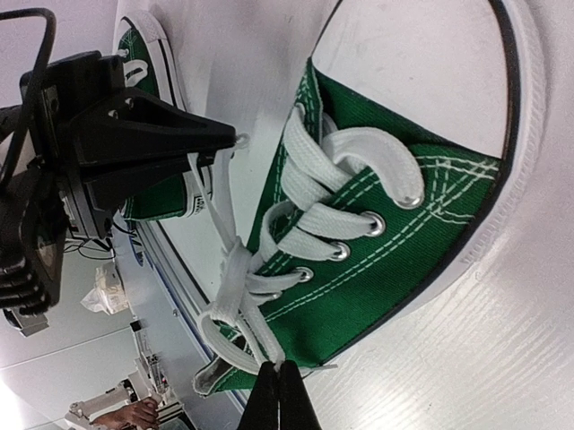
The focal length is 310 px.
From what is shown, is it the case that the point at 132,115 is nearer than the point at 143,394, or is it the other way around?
the point at 132,115

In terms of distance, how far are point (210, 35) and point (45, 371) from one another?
199.2 centimetres

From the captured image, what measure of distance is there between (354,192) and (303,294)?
54 millimetres

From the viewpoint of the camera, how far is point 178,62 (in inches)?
10.30

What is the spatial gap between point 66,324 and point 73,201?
1741 millimetres

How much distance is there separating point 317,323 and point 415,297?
0.049 m

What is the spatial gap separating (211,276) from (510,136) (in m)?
0.287

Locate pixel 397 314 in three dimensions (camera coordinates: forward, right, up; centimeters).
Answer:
(11.4, 4.7, -4.0)

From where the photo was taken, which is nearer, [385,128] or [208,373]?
[385,128]

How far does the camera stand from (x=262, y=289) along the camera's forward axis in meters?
0.116

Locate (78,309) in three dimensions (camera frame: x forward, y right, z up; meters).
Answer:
(1.396, -1.112, -0.522)

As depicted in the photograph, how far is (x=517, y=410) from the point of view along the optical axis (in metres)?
0.092

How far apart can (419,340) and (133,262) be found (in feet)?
1.954

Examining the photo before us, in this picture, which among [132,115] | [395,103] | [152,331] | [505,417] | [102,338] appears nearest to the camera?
[395,103]

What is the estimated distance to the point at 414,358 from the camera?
0.136m

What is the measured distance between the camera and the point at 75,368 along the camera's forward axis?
4.553 feet

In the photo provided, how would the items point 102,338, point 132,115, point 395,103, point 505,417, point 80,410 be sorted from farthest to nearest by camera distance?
1. point 102,338
2. point 80,410
3. point 132,115
4. point 505,417
5. point 395,103

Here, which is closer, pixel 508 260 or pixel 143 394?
pixel 508 260

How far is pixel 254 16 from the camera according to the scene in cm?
17.0

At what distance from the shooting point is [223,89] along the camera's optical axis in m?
0.213

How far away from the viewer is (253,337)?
0.330ft

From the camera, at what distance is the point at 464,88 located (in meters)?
0.063

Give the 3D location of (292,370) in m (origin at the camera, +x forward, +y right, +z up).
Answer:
(0.082, 0.003, -0.045)
